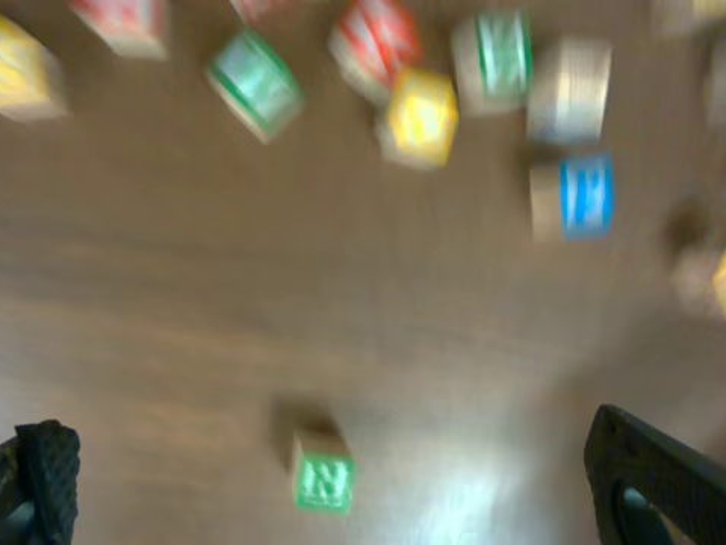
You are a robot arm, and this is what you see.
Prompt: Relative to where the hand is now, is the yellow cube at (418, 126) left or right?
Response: Right, judging by the image.

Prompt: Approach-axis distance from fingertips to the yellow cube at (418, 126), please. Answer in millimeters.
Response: Around 201 mm forward.

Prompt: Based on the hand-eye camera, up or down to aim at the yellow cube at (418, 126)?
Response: Up, in the image.

